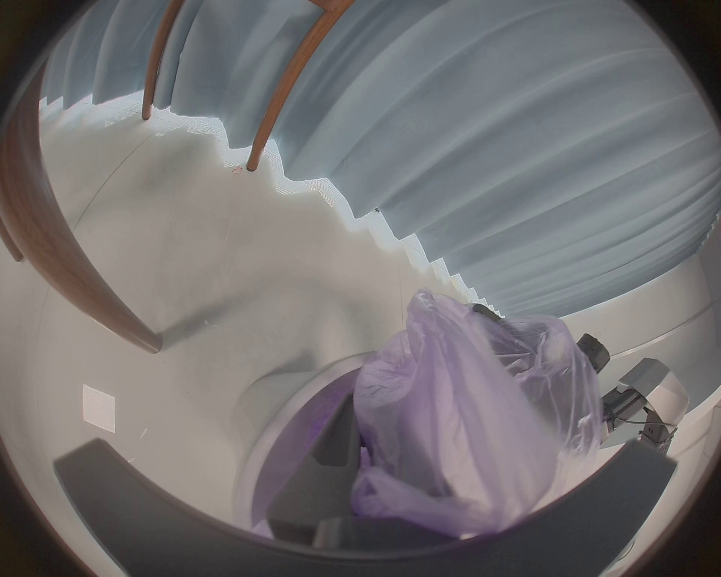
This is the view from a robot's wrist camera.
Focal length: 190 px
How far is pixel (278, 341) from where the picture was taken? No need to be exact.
32 cm
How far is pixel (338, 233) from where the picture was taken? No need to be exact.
51 cm
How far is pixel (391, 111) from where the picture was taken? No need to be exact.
31 cm
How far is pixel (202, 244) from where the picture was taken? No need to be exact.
28 cm
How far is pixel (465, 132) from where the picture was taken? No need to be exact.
29 cm
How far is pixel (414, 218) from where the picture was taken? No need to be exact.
54 cm
